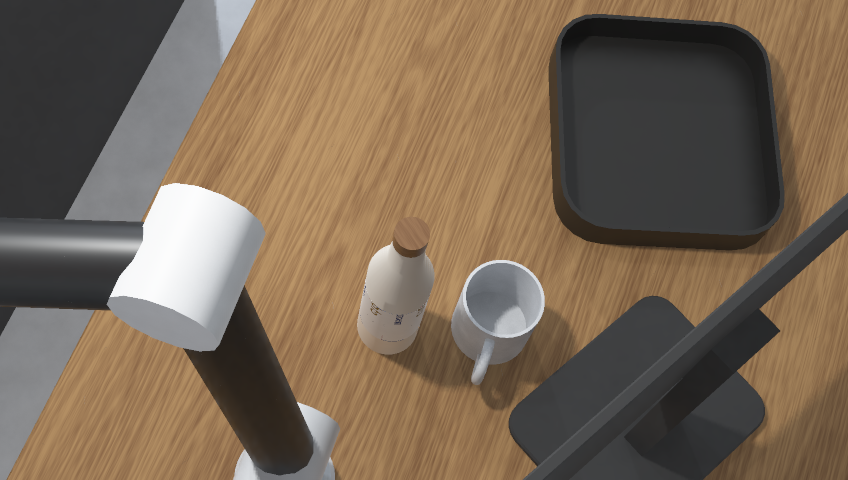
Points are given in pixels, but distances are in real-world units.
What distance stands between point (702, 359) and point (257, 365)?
371 millimetres

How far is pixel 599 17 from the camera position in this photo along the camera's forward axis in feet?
4.664

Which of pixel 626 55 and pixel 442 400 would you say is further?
pixel 626 55

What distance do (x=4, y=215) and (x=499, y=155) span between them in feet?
2.754

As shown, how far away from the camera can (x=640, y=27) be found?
143.9cm

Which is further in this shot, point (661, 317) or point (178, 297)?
point (661, 317)

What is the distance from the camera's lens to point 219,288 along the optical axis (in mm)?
758

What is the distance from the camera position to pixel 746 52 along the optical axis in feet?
4.772

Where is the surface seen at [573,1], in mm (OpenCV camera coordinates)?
(167, -267, 1474)

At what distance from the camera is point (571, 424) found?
50.02 inches

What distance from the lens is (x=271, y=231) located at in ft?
4.344

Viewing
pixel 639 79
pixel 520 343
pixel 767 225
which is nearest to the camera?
pixel 520 343

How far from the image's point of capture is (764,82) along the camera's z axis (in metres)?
1.423

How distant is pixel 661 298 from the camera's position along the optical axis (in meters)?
1.333

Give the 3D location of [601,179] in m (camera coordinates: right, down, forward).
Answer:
(0.187, -0.064, 1.386)

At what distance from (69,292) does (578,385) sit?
64.0 centimetres

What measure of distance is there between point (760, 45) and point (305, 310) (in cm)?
57.4
